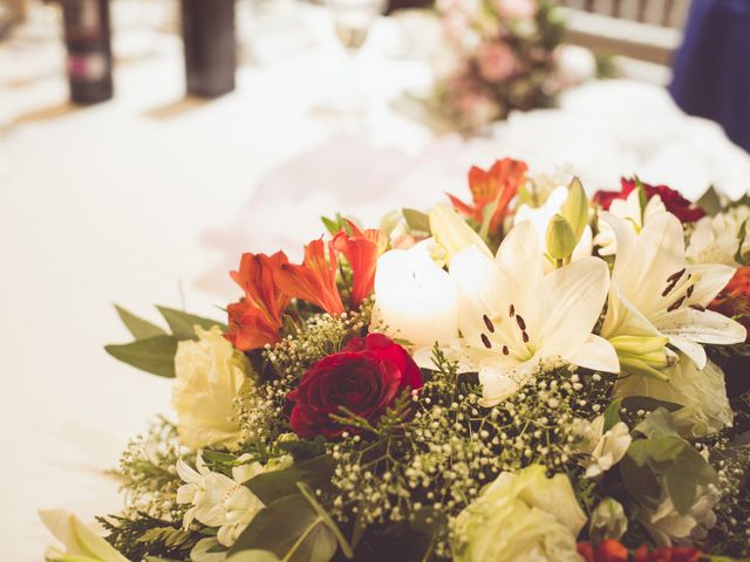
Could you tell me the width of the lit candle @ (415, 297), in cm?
5.8 cm
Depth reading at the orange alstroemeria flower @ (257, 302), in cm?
83.1 cm
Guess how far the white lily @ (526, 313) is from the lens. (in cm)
78.5 cm
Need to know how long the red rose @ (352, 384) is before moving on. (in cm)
8.3 cm
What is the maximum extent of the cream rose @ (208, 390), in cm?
8.3 cm
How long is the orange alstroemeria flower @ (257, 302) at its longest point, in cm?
6.5 cm
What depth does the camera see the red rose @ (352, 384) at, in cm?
75.9 cm
